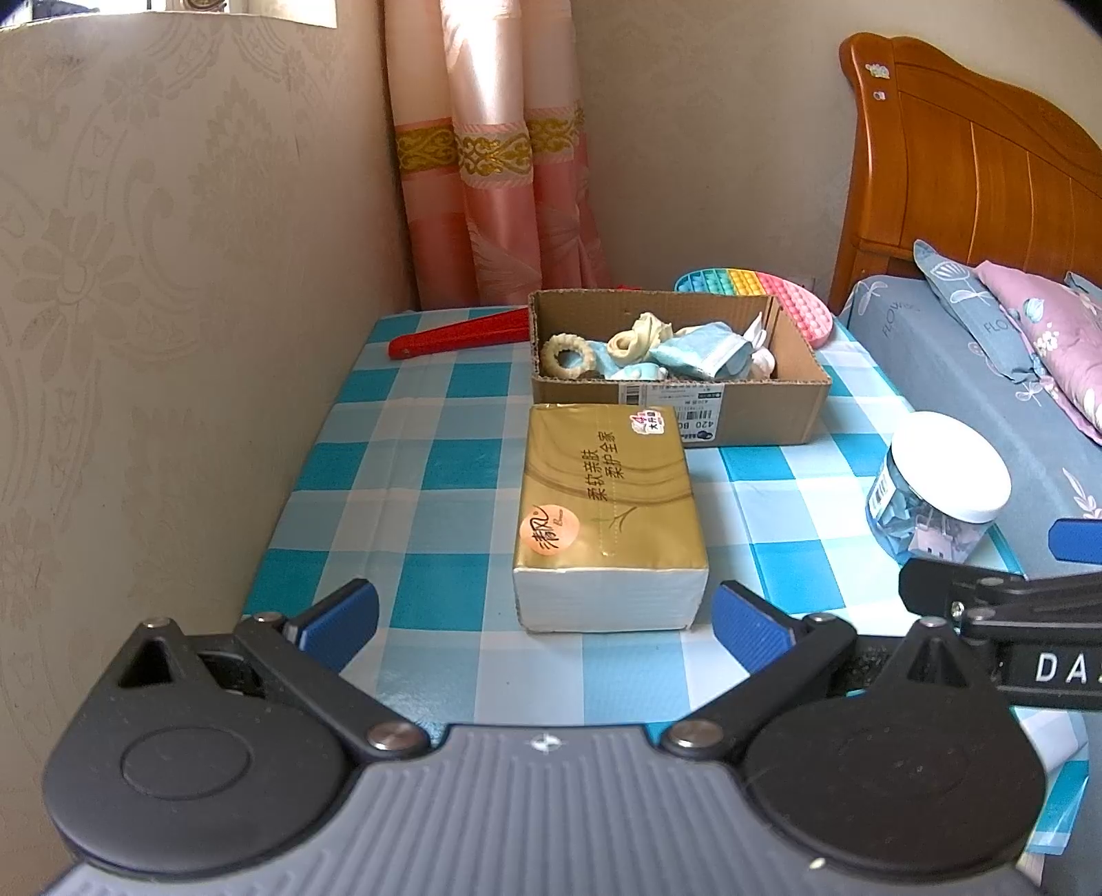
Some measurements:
If the image were spun half a turn in its own plane, would the white lid lie to the right or left of the gold tissue pack?
A) left B) right
Answer:
A)
In which direction, rightward or leftward from the camera, would a sideways sweep of the blue face mask bring it into contact with the white lid?
A) rightward B) leftward
Answer:
A)
If you rotated this photo by 180 degrees, would the blue face mask be the lower of the two, compared with the white lid?
A) yes B) no
Answer:
A)
If the camera had to face the cardboard box at [757, 407] squarely, which way would it rotate, left or right?
A) left B) right
Answer:
B)
Turn the image a quarter turn counterclockwise. Which of the blue face mask or the gold tissue pack would then be further right?
A) the blue face mask B) the gold tissue pack
Answer:
B)
